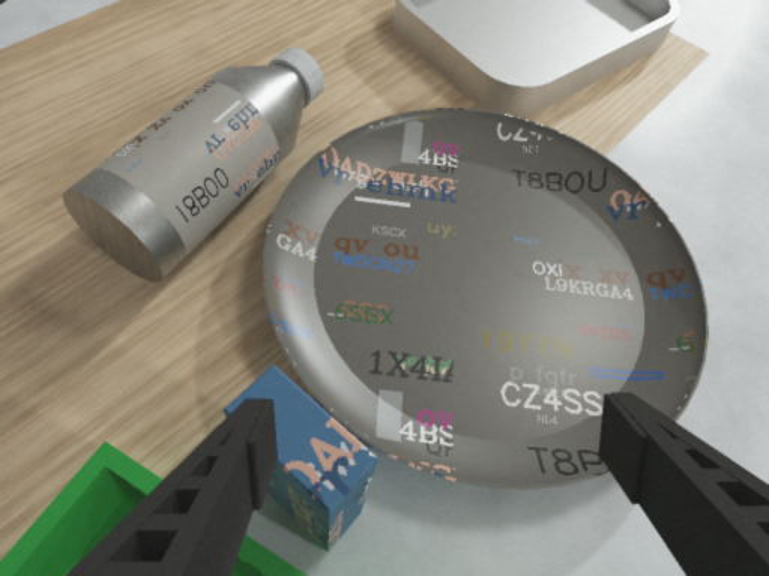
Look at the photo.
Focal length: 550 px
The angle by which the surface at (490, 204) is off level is 0 degrees.
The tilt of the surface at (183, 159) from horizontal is 27 degrees.
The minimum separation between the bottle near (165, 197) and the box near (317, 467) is 9.1 cm.
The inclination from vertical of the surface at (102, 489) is 0 degrees.
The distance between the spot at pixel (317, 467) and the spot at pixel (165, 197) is 14.4 cm.
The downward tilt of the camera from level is 58 degrees.
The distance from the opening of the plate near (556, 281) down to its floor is 1.5 cm.
